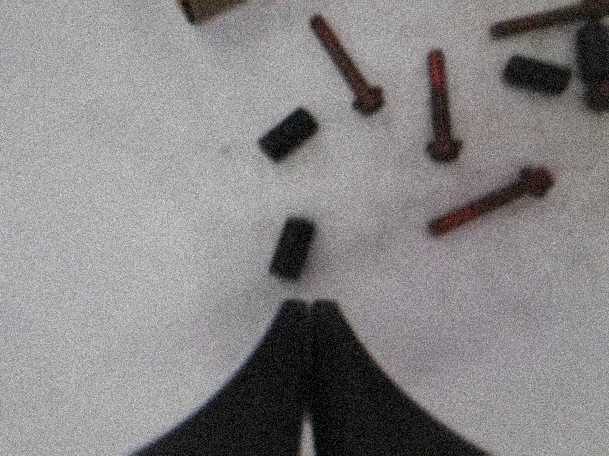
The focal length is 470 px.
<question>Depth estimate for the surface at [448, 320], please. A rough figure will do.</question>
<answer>27 centimeters</answer>
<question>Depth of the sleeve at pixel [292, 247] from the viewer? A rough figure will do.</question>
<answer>27 centimeters</answer>
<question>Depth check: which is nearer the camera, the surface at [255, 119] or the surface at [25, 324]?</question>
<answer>the surface at [25, 324]</answer>
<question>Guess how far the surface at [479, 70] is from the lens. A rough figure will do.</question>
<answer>33 centimeters</answer>
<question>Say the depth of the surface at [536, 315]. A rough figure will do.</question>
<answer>28 centimeters</answer>
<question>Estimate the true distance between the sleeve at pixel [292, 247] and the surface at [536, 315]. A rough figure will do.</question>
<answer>15 centimeters</answer>
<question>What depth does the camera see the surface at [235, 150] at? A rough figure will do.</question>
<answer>30 centimeters</answer>
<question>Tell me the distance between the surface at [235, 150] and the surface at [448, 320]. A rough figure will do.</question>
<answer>17 centimeters</answer>
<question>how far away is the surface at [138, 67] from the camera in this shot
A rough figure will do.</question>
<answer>32 centimeters</answer>
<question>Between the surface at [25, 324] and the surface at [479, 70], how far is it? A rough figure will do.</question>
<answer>33 centimeters</answer>
